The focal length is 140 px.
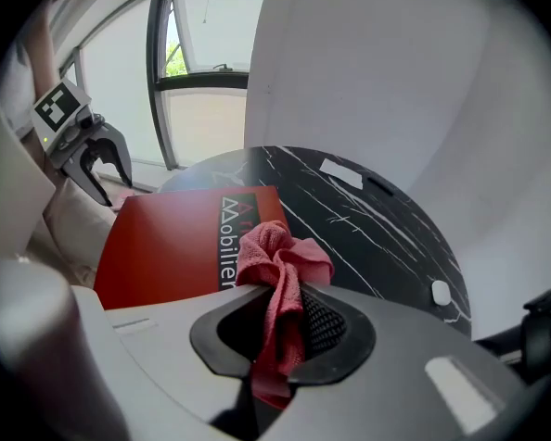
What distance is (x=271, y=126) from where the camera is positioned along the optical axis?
58.4 centimetres

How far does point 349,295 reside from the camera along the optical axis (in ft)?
0.24

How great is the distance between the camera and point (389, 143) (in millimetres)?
525

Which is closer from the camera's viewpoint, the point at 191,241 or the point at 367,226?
the point at 191,241

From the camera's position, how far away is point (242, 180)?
282 mm

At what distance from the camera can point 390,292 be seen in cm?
16.7

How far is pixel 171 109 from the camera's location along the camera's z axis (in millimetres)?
809

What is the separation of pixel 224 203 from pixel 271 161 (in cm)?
21.0

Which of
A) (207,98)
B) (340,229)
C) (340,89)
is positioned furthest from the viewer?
(207,98)

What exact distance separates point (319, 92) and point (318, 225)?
58.6 centimetres

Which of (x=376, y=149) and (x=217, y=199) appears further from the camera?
(x=376, y=149)

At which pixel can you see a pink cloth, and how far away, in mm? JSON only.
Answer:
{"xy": [278, 258], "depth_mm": 107}

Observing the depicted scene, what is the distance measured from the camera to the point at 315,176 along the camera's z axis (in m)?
0.33

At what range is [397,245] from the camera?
0.746ft

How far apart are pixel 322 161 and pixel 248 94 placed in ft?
1.52

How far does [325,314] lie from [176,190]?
0.30 m

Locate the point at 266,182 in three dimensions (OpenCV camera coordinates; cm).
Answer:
(-1.9, -7.8, 28.7)

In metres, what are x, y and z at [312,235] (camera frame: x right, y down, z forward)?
(0.058, 0.025, 0.219)
